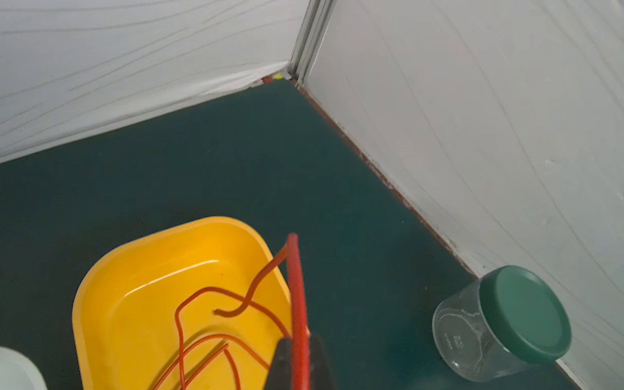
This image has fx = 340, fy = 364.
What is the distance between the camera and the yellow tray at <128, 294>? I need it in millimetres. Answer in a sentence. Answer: In this image, the depth of the yellow tray at <128, 294> is roughly 328mm.
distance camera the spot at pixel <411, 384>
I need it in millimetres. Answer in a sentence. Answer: The spot at pixel <411, 384> has a depth from the camera of 387mm.
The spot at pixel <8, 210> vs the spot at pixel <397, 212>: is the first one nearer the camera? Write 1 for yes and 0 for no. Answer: 1
